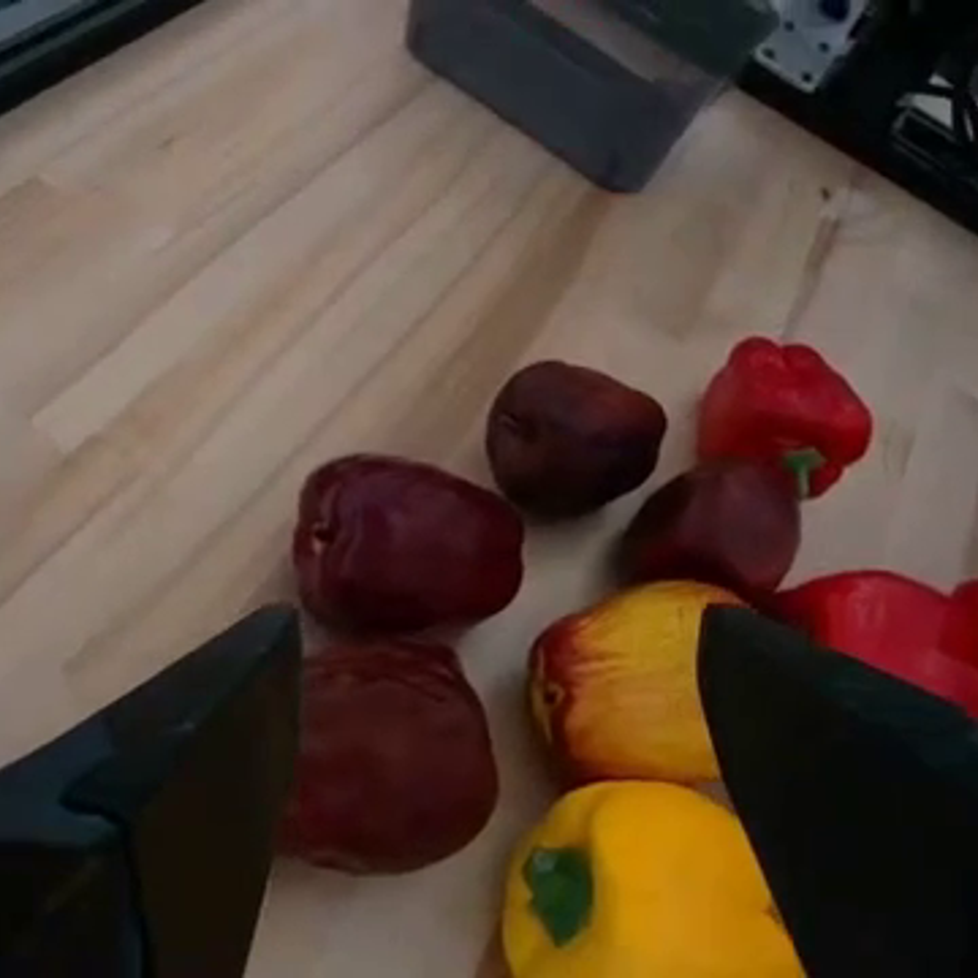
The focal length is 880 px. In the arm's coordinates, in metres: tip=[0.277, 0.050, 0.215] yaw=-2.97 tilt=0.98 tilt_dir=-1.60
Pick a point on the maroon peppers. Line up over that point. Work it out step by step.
Maroon peppers: at (403, 539)
Where the gripper would land: (265, 926)
Gap right in the image ≈ 0.025 m
Gap up in the image ≈ 0.111 m
Image right, in the arm's axes = (cos(yaw), sin(yaw)) = (cos(-2.97), sin(-2.97)) = (-0.985, -0.171)
Image up, in the arm's axes = (-sin(yaw), cos(yaw)) = (0.171, -0.985)
Move = gap right · image right + gap up · image up = 0.025 · (-0.985, -0.171) + 0.111 · (0.171, -0.985) = (-0.006, -0.114) m
New position = tip + move = (0.277, 0.050) + (-0.006, -0.114) = (0.271, -0.064) m
Length of the move = √((-0.006)² + (-0.114)²) = 0.114 m
Lined up to begin with (within 0.02 m)? 0.114 ≥ 0.02, so no
